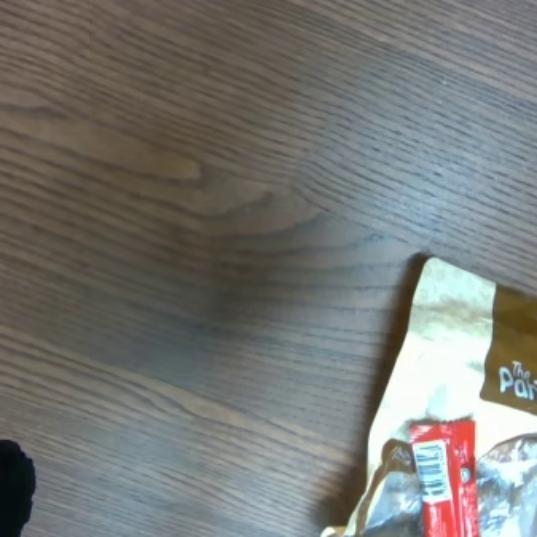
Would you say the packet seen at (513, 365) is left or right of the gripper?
right
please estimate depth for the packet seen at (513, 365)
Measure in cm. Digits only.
26.4
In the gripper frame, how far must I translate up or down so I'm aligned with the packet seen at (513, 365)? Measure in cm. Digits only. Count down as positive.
8.0
